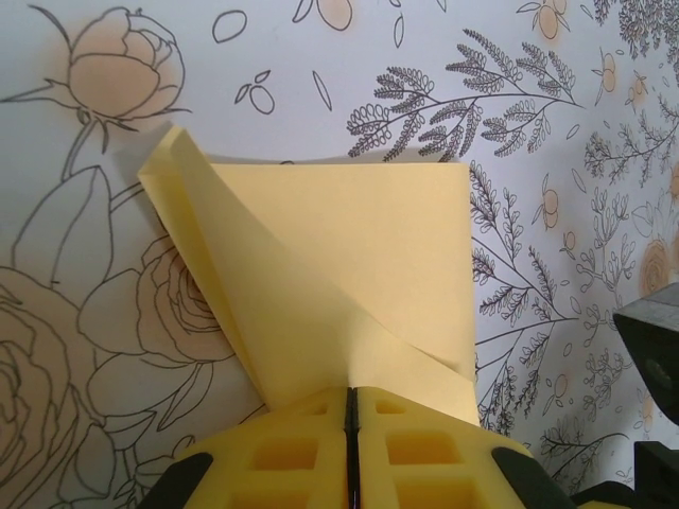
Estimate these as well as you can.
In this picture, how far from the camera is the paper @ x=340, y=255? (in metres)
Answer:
I'd say 0.090 m.
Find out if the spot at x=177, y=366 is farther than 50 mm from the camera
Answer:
Yes.
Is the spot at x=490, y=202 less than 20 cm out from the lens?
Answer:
Yes.
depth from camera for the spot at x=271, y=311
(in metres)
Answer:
0.080 m, roughly.
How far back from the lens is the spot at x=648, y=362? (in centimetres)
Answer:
It's roughly 12.9 cm from the lens.
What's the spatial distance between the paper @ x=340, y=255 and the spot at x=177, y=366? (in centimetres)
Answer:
About 3.9 cm apart.
